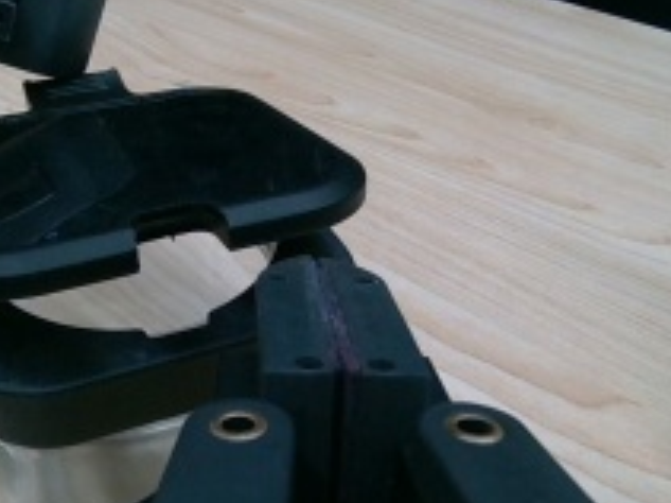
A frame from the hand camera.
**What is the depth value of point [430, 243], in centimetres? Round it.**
27cm or so.

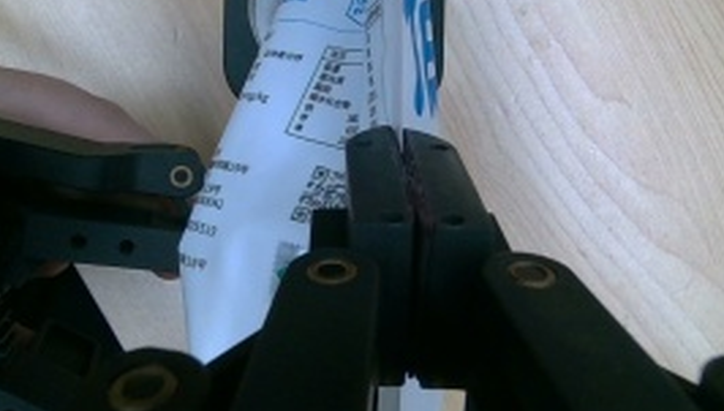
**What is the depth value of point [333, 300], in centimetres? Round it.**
7cm or so.

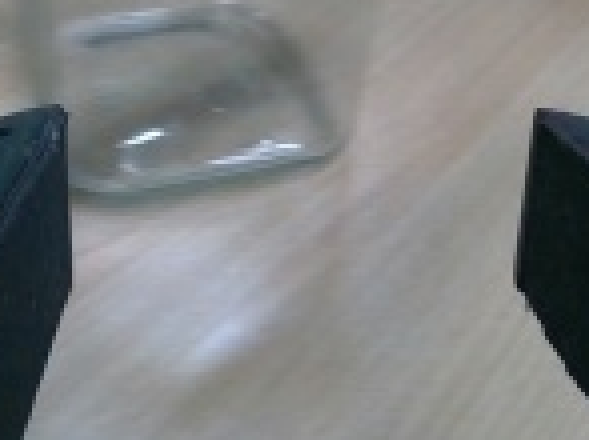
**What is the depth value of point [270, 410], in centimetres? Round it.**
16cm or so.

